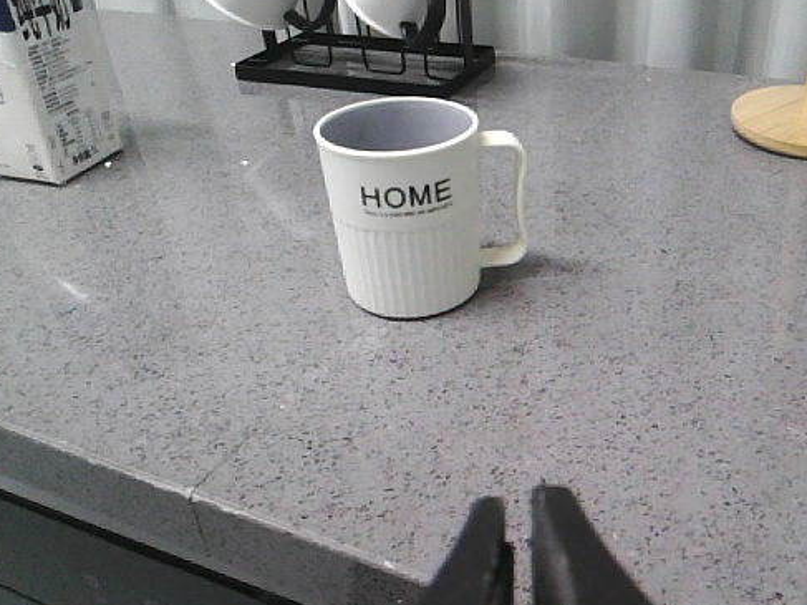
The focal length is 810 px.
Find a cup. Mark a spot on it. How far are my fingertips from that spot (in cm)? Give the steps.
Where the fingertips would meet: pixel (530, 555), depth ≈ 11.7 cm
Cup: pixel (398, 156), depth ≈ 35.2 cm
Forward = object depth - fingertip depth = 35.2 - 11.7 = 23.5 cm
Right of the fingertips ≈ -5.6 cm
Down from the fingertips ≈ -10.9 cm
Straight-line distance = √(forward² + right² + down²) = √(23.5² + (-5.6)² + (-10.9)²) = 26.5 cm
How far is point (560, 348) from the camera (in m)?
0.39
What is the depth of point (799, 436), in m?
0.34
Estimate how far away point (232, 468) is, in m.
0.33
